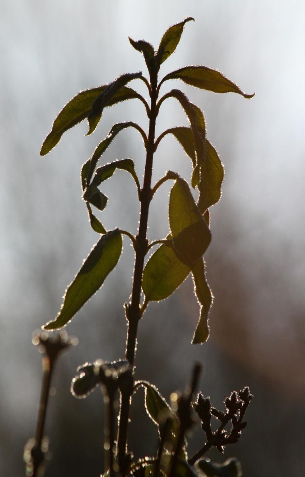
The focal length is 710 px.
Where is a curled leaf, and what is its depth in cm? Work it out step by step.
Location: (89, 277)
Opposite edges: (54, 328), (120, 233)
Apparent span = sqrt((120 - 54)**2 + (328 - 233)**2) = 116 px
Physical span ~ 5.7 cm
Depth = focal length * physical span / apparent span = 710 * 5.7 / 116 = 34.9 cm
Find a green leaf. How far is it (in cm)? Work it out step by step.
Location: (82, 112)
Opposite edges: (40, 152), (125, 86)
Apparent span = sqrt((125 - 40)**2 + (152 - 86)**2) = 108 px
Physical span ~ 5.8 cm
Depth = focal length * physical span / apparent span = 710 * 5.8 / 108 = 38.1 cm
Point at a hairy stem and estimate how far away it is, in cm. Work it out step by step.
Location: (137, 276)
Opposite edges: (120, 471), (155, 79)
Apparent span = sqrt((155 - 120)**2 + (471 - 79)**2) = 394 px
Physical span ~ 18.5 cm
Depth = focal length * physical span / apparent span = 710 * 18.5 / 394 = 33.3 cm
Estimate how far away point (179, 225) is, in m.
0.336
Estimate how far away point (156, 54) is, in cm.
37.7
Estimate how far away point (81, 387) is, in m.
0.284
